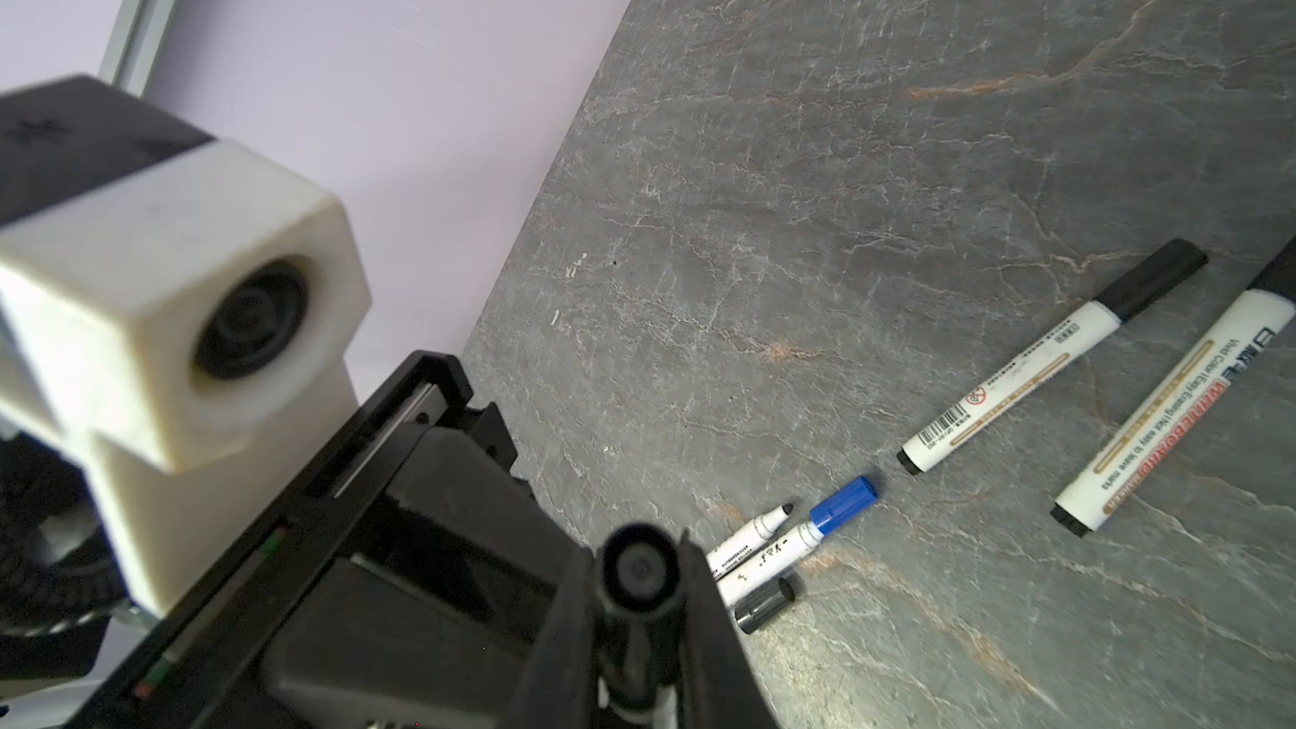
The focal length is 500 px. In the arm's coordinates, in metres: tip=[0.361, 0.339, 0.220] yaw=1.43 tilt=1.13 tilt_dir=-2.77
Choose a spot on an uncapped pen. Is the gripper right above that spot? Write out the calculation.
Uncapped pen: pixel (749, 534)
Where the gripper would land: (958, 555)
Offset right in the picture ≈ -0.103 m
Offset up in the picture ≈ 0.011 m
Picture right, in the arm's axes = (cos(yaw), sin(yaw)) = (cos(1.43), sin(1.43)) = (0.140, 0.990)
Picture up, in the arm's axes = (-sin(yaw), cos(yaw)) = (-0.990, 0.140)
Move = offset right · picture right + offset up · picture up = -0.103 · (0.140, 0.990) + 0.011 · (-0.990, 0.140) = (-0.025, -0.100) m
Goal = tip + move = (0.361, 0.339) + (-0.025, -0.100) = (0.336, 0.239) m
Distance to move = √((-0.025)² + (-0.100)²) = 0.103 m
Lined up (within 0.02 m)? 0.103 ≥ 0.02, so no
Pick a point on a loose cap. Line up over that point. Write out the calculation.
Loose cap: pixel (766, 604)
Where the gripper would land: (958, 555)
Offset right in the picture ≈ -0.097 m
Offset up in the picture ≈ -0.022 m
Picture right, in the arm's axes = (cos(yaw), sin(yaw)) = (cos(1.43), sin(1.43)) = (0.140, 0.990)
Picture up, in the arm's axes = (-sin(yaw), cos(yaw)) = (-0.990, 0.140)
Move = offset right · picture right + offset up · picture up = -0.097 · (0.140, 0.990) + (-0.022) · (-0.990, 0.140) = (0.008, -0.099) m
Goal = tip + move = (0.361, 0.339) + (0.008, -0.099) = (0.369, 0.240) m
Distance to move = √(0.008² + (-0.099)²) = 0.099 m
Lined up before moving (within 0.02 m)? 0.099 ≥ 0.02, so no
